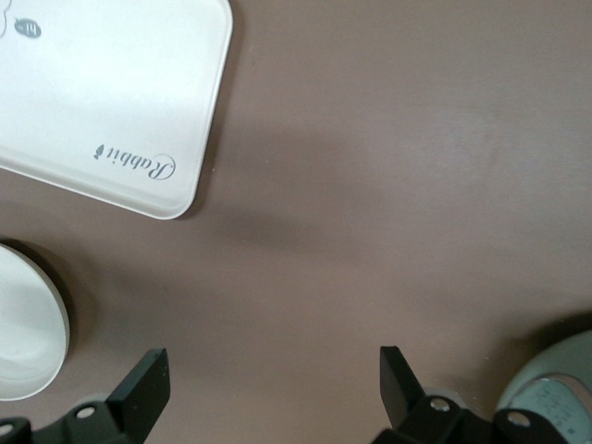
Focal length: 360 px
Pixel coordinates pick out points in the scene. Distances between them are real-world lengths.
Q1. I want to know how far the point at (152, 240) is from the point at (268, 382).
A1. Approx. 19.9 centimetres

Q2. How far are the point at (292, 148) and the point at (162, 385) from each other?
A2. Approx. 24.2 centimetres

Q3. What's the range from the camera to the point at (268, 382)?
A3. Approx. 39.4 centimetres

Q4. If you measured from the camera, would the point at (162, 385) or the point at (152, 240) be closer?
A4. The point at (162, 385)

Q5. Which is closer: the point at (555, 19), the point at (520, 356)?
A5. The point at (555, 19)

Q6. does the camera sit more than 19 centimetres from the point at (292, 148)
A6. Yes

